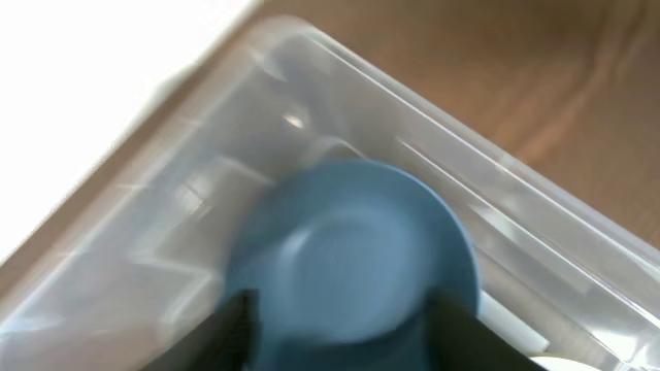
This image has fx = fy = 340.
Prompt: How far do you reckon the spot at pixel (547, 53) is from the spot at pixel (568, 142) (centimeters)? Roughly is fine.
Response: 9 centimetres

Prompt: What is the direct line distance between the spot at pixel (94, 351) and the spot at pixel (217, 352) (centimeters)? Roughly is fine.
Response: 26 centimetres

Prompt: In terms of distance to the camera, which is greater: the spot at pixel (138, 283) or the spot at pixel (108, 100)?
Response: the spot at pixel (108, 100)

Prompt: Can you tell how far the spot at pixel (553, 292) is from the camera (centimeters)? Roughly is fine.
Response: 25 centimetres

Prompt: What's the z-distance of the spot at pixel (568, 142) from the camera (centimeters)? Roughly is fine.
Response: 27 centimetres

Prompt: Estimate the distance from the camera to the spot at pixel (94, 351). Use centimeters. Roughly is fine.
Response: 25 centimetres

